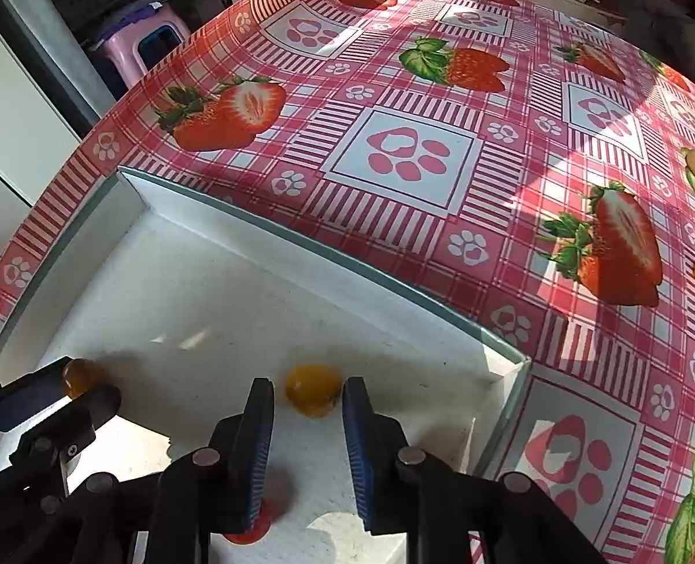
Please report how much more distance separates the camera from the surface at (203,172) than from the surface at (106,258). 28 mm.
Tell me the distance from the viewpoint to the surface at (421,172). 180 mm.
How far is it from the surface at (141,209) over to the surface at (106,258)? 36 mm.
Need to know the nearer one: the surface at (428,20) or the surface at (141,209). The surface at (141,209).
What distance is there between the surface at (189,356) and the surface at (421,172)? 146 mm.
